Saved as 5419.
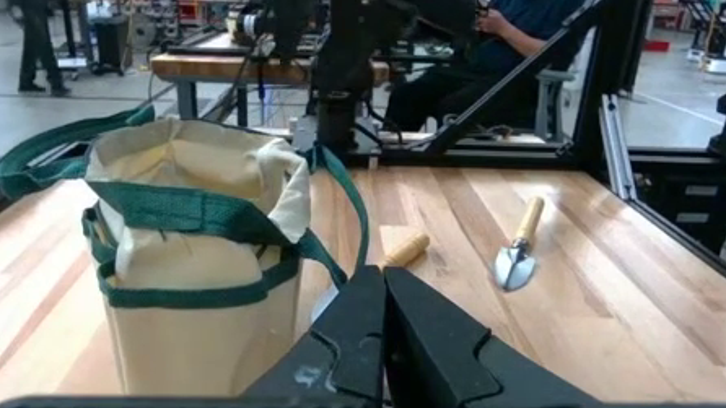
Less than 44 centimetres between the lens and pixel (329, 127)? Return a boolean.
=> false
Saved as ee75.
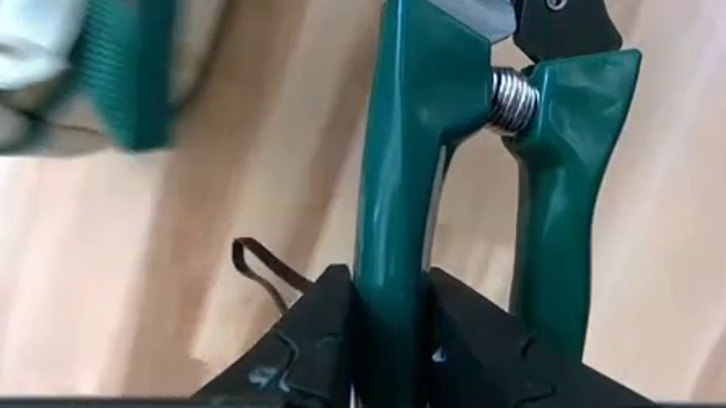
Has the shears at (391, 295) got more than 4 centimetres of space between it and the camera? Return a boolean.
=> true
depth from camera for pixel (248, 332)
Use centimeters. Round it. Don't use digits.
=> twenty-nine centimetres
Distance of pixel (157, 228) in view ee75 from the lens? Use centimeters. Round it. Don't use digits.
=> twenty-nine centimetres
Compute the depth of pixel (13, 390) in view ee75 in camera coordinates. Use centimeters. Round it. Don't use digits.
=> thirty-one centimetres
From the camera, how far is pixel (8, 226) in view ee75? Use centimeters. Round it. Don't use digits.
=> thirty centimetres
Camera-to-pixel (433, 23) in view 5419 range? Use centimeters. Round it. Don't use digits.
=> thirty-seven centimetres
